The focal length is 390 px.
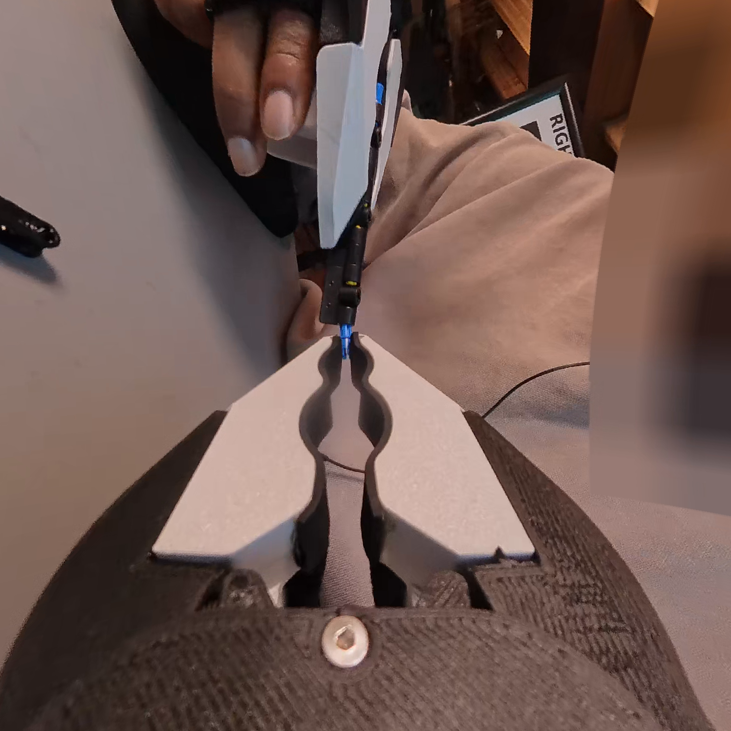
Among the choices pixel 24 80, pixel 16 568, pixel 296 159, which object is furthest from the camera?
pixel 296 159

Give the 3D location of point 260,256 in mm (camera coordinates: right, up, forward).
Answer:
(-73, 75, 270)

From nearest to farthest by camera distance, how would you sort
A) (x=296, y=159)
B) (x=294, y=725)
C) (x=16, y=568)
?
(x=294, y=725)
(x=16, y=568)
(x=296, y=159)

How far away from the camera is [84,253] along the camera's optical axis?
0.399ft

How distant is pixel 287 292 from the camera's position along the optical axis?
30.4cm

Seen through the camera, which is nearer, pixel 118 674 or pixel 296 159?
pixel 118 674

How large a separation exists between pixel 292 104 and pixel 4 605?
161 mm

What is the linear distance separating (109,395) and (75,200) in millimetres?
66

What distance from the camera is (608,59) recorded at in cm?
356.1

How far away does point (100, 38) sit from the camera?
0.540 ft

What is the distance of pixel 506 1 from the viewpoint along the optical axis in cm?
488.0

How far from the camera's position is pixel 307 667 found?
47 millimetres

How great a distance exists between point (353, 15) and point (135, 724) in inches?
6.81

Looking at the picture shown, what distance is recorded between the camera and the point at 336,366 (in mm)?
125

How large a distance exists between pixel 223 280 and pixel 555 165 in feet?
0.840

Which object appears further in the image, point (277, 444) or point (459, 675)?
point (277, 444)

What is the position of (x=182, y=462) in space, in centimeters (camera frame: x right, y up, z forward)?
(-3.8, -2.0, 7.9)

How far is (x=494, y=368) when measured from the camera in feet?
0.799

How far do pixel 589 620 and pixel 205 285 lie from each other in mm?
186

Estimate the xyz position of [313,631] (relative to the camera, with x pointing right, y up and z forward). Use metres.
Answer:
(-0.007, -0.034, 0.050)

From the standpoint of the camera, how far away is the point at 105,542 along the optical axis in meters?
0.063

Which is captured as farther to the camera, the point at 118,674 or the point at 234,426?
the point at 234,426

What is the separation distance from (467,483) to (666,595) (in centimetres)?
18.5
